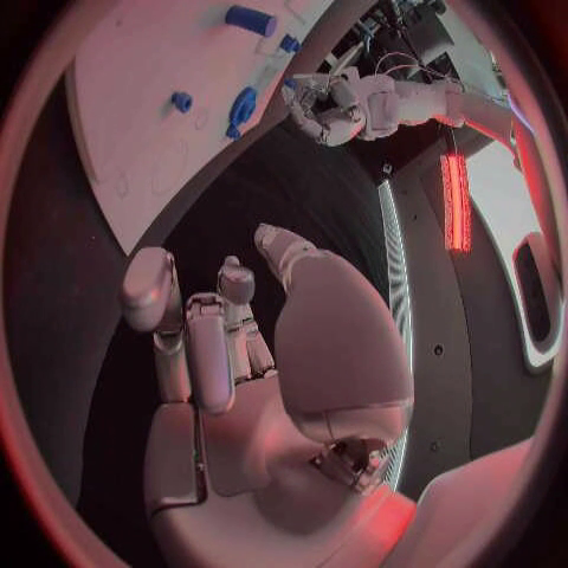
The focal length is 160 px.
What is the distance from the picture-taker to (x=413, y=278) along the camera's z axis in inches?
67.32

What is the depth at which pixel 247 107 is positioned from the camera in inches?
7.71

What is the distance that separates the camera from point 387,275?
218.5 cm

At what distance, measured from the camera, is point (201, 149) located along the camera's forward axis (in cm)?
19.1

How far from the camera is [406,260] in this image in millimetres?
1903

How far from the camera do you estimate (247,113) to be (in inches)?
8.02

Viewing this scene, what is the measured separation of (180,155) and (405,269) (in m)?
2.60

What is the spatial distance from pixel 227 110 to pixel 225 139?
6.2cm

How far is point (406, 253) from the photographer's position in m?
1.94

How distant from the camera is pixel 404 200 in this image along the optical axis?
2198 millimetres

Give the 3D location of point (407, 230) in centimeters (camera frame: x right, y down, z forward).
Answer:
(204.2, -69.2, 201.0)

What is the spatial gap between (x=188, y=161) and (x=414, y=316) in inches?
89.93

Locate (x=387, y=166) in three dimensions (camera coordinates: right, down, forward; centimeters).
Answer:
(221.6, -194.9, 249.8)

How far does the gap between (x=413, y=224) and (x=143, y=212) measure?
9.664 ft

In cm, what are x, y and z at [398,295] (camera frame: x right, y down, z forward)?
(165.5, 12.6, 186.9)

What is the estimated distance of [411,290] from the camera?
1698mm
